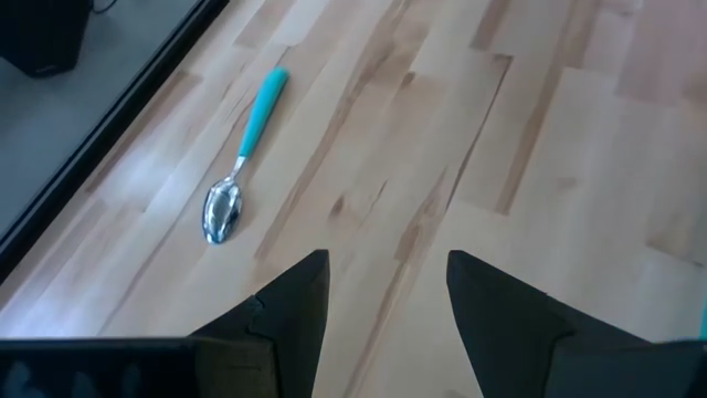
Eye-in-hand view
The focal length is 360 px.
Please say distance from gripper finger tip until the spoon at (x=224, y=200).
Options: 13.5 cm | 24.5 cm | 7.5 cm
24.5 cm
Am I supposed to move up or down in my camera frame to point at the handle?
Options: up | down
up
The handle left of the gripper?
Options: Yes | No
Yes
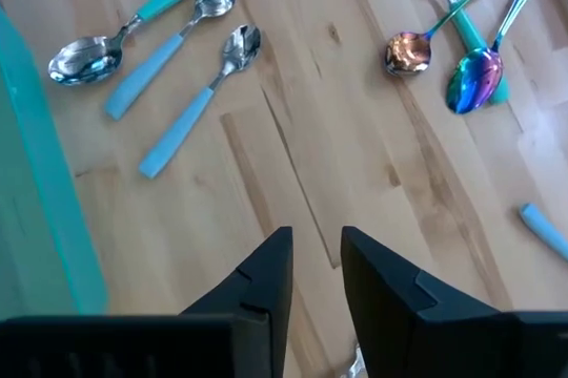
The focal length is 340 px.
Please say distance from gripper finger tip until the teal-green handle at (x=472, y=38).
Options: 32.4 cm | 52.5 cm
32.4 cm
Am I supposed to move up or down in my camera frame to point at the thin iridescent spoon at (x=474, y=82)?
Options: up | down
up
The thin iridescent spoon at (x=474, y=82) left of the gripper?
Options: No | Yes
No
